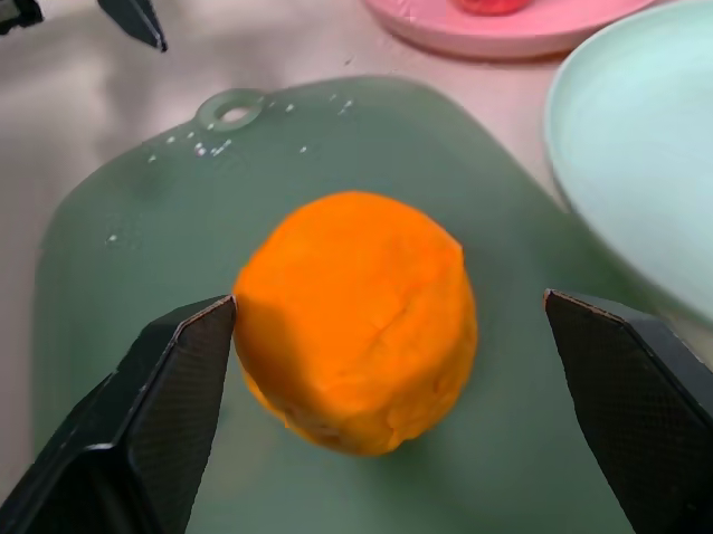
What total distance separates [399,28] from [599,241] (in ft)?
0.54

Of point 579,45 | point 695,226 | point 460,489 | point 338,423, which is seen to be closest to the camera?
point 338,423

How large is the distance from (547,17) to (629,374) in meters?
0.24

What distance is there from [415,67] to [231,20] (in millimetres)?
134

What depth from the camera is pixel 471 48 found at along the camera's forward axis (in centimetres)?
23.6

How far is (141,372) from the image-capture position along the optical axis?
6.4cm

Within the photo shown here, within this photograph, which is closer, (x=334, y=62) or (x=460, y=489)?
(x=460, y=489)

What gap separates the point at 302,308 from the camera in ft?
0.33

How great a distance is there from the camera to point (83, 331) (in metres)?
0.18

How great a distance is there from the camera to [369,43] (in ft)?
0.85

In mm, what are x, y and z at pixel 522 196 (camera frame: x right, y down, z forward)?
(70, -30, 188)

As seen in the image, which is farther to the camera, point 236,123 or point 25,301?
point 236,123

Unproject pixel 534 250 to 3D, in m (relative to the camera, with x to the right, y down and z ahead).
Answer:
(0.069, -0.006, 0.172)

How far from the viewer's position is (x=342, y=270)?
0.351 feet

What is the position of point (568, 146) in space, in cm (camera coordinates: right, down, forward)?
(9.5, -5.4, 19.7)

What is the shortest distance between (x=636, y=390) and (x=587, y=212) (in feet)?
0.40

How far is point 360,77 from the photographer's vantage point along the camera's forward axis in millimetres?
241

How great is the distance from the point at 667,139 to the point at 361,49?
6.46 inches

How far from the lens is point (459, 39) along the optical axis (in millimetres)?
234

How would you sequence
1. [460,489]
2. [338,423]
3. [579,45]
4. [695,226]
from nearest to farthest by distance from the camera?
1. [338,423]
2. [460,489]
3. [695,226]
4. [579,45]

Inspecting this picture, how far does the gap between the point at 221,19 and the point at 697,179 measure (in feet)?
0.94

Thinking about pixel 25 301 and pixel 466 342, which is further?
pixel 25 301

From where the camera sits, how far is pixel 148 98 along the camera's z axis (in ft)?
0.83
